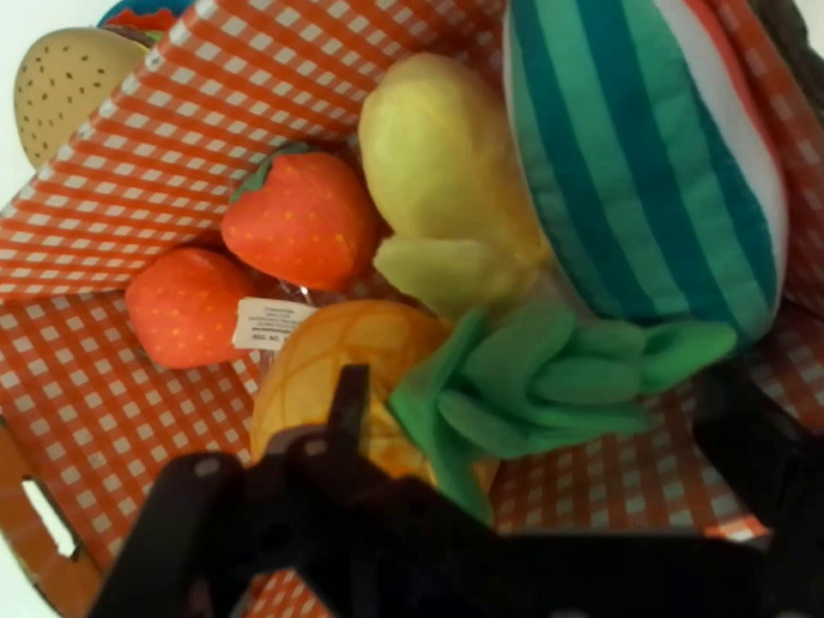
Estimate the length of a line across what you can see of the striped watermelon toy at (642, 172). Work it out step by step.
Real span ≈ 5.5 cm
Edge pixels: (525, 172), (781, 172)
Span in the image = 781 - 525 = 256 px
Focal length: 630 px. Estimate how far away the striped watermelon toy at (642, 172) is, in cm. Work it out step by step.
Depth = focal length × real span / span in the image = 630 × 5.5 / 256 = 13.5 cm
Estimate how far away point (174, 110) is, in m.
0.18
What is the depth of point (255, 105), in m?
0.20
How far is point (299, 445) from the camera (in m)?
0.12
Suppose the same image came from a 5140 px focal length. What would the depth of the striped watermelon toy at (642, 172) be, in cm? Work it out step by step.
Depth = focal length × real span / span in the image = 5140 × 5.5 / 256 = 110.4 cm
